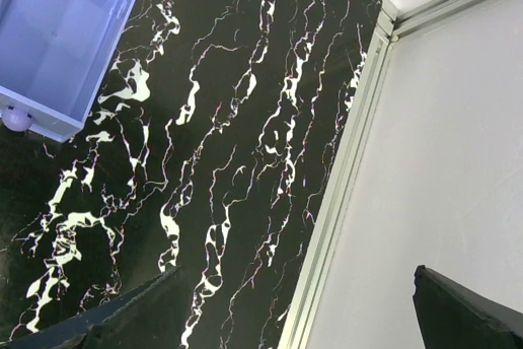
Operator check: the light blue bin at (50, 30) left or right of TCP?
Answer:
left
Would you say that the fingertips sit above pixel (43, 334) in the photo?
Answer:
yes
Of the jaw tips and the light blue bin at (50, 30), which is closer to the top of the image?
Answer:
the light blue bin at (50, 30)
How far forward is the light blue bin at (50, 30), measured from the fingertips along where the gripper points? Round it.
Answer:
about 26 centimeters
